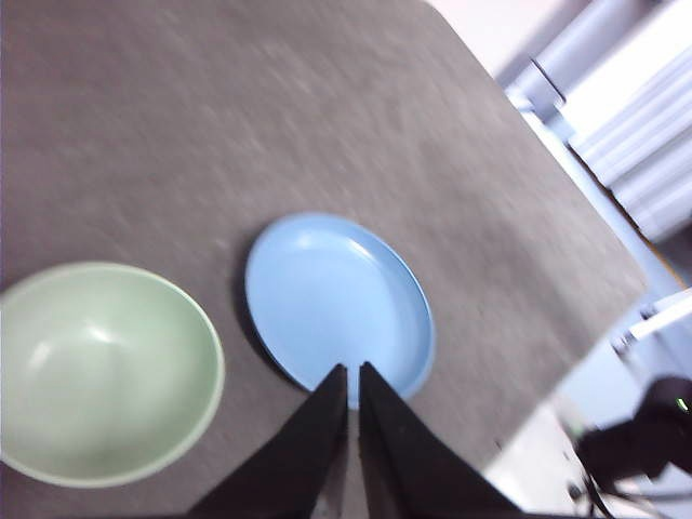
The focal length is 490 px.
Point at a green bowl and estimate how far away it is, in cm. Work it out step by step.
Position in the image: (102, 372)
Endpoints: (112, 264), (112, 486)
Size in pixels = 486 − 264 = 222 px
Actual size ≈ 13.7 cm
Distance from the camera = focal length × actual size / size in pixels = 490 × 13.7 / 222 = 30.2 cm
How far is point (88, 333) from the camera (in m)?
0.337
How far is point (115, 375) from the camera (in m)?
0.338
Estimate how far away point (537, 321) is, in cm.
66.7
